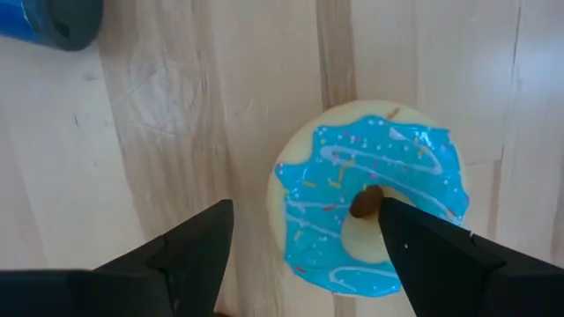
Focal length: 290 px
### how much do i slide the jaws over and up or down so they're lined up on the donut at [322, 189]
0.1 inches right; 0.4 inches up.

